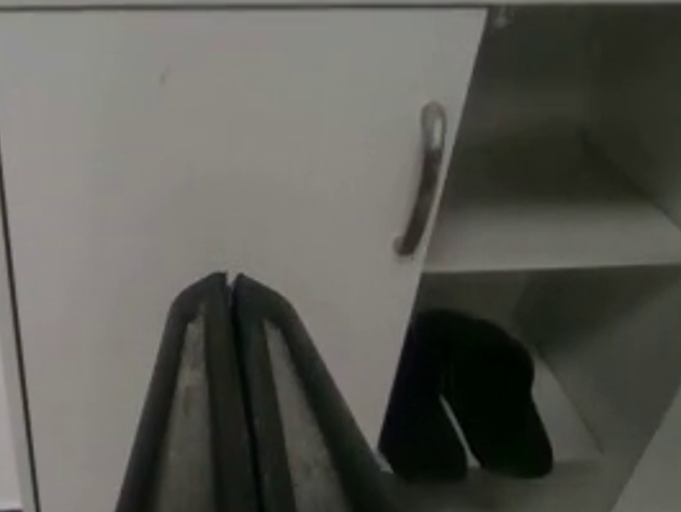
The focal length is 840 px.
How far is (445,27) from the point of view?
1.491ft

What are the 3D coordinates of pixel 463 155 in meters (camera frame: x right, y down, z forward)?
(0.102, -0.086, 0.784)

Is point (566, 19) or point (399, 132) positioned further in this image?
point (566, 19)

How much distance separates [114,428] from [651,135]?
1.677ft

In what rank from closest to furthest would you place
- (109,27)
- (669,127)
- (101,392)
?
(109,27)
(101,392)
(669,127)

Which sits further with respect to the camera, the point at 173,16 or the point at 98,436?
the point at 98,436

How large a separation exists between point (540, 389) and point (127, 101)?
606 mm

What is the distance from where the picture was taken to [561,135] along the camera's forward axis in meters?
0.869

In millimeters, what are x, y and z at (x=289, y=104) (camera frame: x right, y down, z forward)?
(-29, -78, 449)

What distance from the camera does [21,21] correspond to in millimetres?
380

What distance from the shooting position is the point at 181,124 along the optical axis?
435 millimetres

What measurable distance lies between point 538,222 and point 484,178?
6.9 cm

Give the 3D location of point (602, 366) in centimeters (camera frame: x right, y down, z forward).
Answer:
(23.5, 10.5, 83.3)

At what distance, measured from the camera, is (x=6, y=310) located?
0.453 metres

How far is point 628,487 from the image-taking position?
76.2 cm

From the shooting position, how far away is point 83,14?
1.275 feet

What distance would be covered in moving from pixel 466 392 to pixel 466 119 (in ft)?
0.843

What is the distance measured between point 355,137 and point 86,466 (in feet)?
0.935

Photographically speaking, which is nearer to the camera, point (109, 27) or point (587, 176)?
point (109, 27)

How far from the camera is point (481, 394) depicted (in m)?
0.842

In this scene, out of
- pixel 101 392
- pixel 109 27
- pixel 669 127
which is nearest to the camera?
pixel 109 27

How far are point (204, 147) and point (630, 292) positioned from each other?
1.591 feet

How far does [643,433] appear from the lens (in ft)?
2.530
